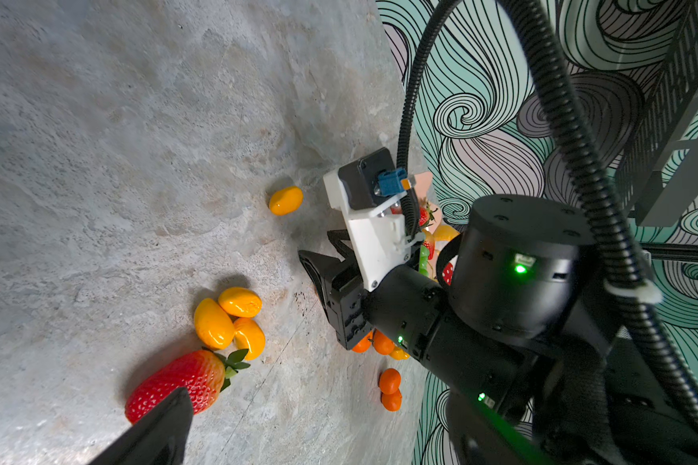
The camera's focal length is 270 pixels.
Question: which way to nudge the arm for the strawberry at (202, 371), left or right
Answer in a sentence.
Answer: Relative to the end effector, the strawberry at (202, 371) falls on the left.

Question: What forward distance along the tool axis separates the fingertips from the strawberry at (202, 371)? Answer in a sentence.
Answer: The gripper's remaining advance to be level with the strawberry at (202, 371) is 6.6 centimetres.

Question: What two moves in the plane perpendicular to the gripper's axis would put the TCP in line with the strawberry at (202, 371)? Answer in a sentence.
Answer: To center the strawberry at (202, 371) on the tool axis, the gripper moves 7.8 centimetres to the left and 6.6 centimetres down.

